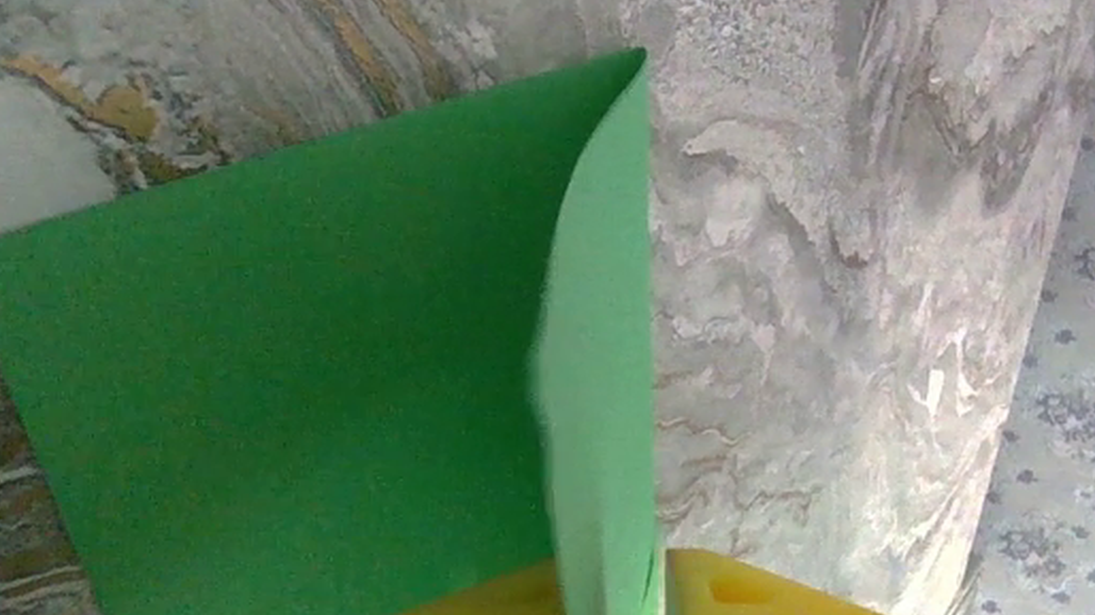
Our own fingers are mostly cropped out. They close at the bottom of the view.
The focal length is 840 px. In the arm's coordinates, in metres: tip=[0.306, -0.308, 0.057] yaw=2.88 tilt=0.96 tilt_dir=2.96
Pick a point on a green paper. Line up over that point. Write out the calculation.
Green paper: at (263, 356)
Spot straight below the gripper: (429, 494)
Gap right in the image ≈ -0.017 m
Gap up in the image ≈ 0.026 m
Image right, in the arm's axes = (cos(yaw), sin(yaw)) = (cos(2.88), sin(2.88)) = (-0.966, 0.259)
Image up, in the arm's axes = (-sin(yaw), cos(yaw)) = (-0.259, -0.966)
Move = gap right * image right + gap up * image up = -0.017 * (-0.966, 0.259) + 0.026 * (-0.259, -0.966) = (0.010, -0.030) m
New position = tip + move = (0.306, -0.308) + (0.010, -0.030) = (0.316, -0.338) m
Distance to move = sqrt(0.010^2 + (-0.030)^2) = 0.032 m
Lined up before the move (within 0.02 m)? 0.032 >= 0.02, so no
